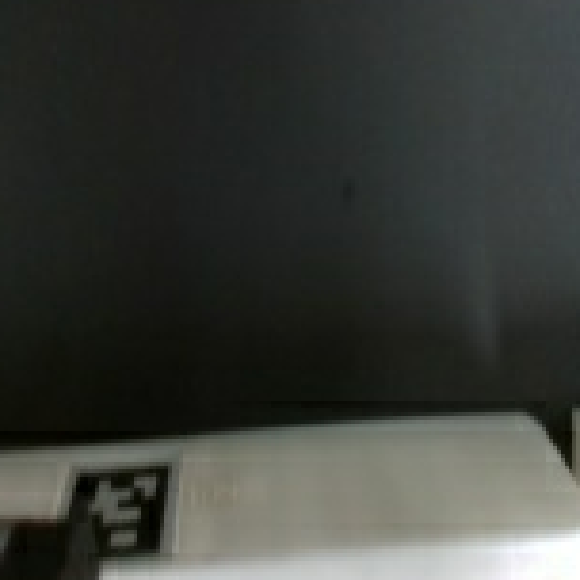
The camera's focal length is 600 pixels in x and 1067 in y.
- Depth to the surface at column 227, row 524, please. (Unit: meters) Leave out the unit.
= 0.126
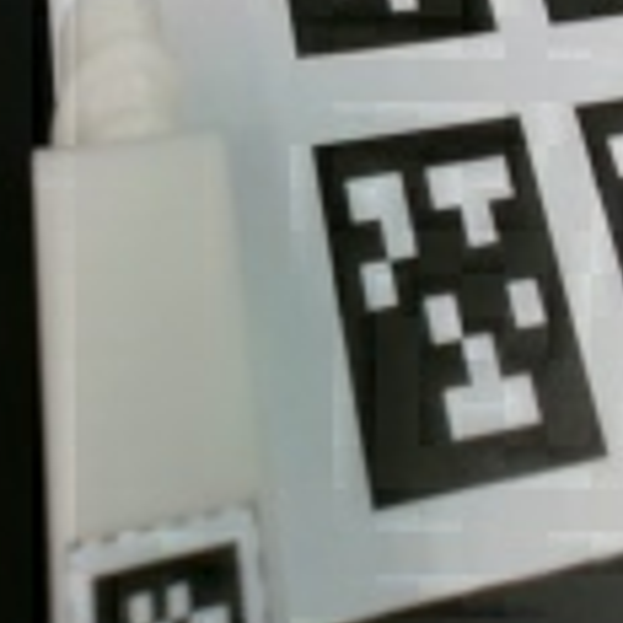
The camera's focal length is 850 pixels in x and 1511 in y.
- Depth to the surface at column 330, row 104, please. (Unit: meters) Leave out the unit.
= 0.183
